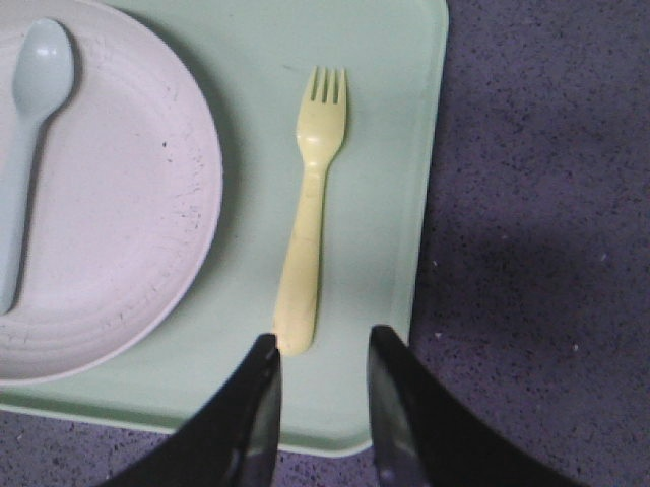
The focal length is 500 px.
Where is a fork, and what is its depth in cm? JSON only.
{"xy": [323, 107], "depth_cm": 27.0}
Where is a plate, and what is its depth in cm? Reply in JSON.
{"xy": [127, 203], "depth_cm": 27.0}
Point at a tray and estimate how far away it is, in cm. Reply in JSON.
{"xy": [251, 51], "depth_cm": 28.1}
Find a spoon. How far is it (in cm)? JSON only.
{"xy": [44, 76], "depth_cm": 26.7}
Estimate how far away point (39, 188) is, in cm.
26.9
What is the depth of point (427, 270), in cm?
27.2
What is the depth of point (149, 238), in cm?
26.8
